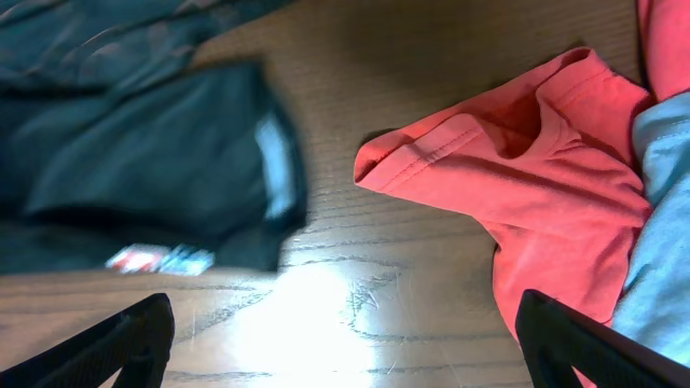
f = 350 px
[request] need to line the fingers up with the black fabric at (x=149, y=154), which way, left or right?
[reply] Left
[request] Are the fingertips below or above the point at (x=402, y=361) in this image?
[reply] Above
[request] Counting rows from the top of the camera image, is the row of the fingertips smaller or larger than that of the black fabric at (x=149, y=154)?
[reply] Larger
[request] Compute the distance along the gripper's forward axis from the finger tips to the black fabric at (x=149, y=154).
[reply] 13.8 cm
